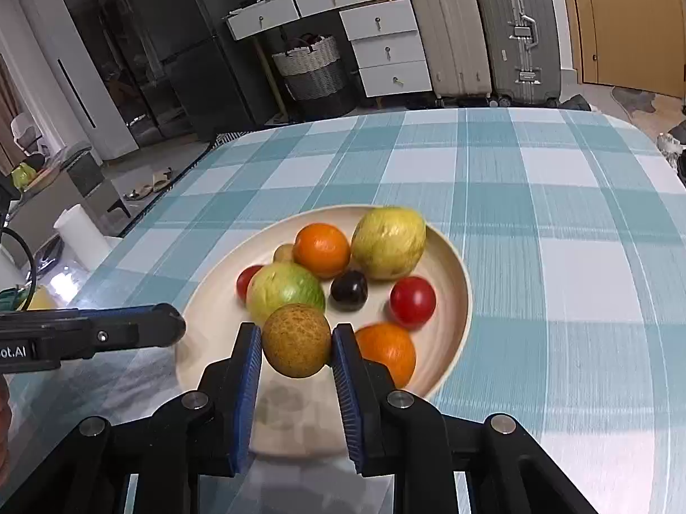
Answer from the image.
Question: If the camera's far clipping plane were pulled steadily inward, which of the dark plum or the brown round fruit at pixel column 297, row 340 would get clipped first?
Answer: The dark plum.

Question: Would `dist(the brown round fruit at pixel column 297, row 340) > dist(the dark plum)` evaluate to true, with dist measured from the camera?
Answer: No.

